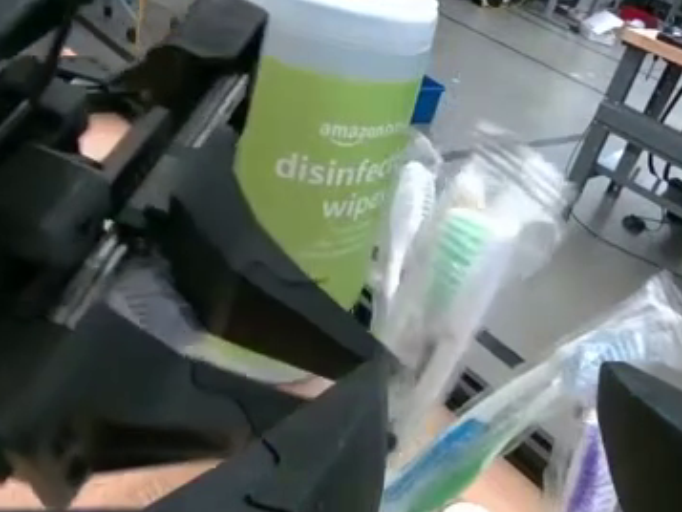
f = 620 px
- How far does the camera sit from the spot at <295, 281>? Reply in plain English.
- The spot at <295, 281> is at a depth of 0.16 meters.
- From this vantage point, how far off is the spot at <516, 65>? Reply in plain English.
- Looking through the camera, the spot at <516, 65> is about 4.64 meters away.
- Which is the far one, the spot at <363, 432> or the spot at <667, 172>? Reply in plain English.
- Seen from the camera, of the spot at <363, 432> and the spot at <667, 172> the further one is the spot at <667, 172>.
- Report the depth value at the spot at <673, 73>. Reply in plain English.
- Measured from the camera, the spot at <673, 73> is 2.46 meters away.
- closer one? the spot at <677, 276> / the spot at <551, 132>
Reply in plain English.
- Depth-wise, of the spot at <677, 276> and the spot at <551, 132>, the nearer is the spot at <677, 276>.
